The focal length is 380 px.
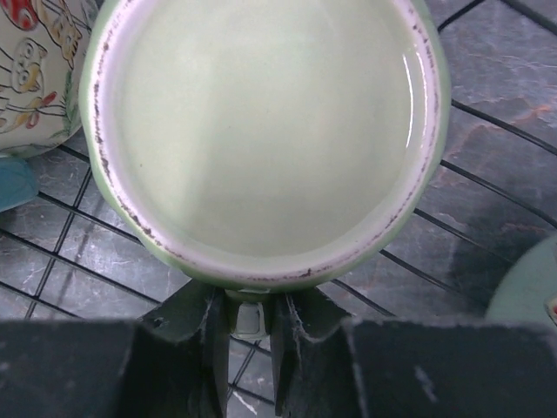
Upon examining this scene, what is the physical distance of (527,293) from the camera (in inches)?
7.01

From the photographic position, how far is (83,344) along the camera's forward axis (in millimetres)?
32

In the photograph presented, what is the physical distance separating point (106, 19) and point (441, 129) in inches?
2.86

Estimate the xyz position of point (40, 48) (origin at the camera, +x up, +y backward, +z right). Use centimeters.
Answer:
(5.0, -11.1, -7.4)

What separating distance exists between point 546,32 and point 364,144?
190 mm

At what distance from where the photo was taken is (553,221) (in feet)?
0.740

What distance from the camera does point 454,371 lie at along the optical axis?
1.28 inches

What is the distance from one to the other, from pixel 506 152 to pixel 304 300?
182 mm

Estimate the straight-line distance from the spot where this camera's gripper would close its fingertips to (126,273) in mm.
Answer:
97

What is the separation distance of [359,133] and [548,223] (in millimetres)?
200

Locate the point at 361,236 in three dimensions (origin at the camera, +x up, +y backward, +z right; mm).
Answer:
(-6, -85, 18)

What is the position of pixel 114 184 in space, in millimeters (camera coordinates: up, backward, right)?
(5, -77, -34)

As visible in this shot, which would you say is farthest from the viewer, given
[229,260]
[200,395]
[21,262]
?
[21,262]

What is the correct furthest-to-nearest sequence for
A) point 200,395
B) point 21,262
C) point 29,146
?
point 21,262 → point 29,146 → point 200,395

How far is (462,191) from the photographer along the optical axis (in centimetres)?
21.7

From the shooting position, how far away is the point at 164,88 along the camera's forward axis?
7.7 centimetres

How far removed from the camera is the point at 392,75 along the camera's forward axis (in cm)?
8.1

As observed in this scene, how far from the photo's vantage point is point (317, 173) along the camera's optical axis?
0.273 feet

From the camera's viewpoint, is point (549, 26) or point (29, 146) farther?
point (549, 26)

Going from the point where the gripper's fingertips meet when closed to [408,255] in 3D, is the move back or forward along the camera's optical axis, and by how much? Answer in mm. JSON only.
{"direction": "forward", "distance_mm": 72}

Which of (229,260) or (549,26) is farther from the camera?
(549,26)

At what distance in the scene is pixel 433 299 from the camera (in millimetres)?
228

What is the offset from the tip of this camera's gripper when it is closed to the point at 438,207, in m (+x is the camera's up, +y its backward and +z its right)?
(0.018, -0.069, 0.101)

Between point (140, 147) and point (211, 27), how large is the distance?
2.9 centimetres

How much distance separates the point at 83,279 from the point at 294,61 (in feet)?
0.601

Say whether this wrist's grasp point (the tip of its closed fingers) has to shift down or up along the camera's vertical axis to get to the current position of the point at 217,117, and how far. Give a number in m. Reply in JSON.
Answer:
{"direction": "up", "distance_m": 0.037}

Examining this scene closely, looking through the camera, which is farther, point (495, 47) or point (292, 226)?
point (495, 47)
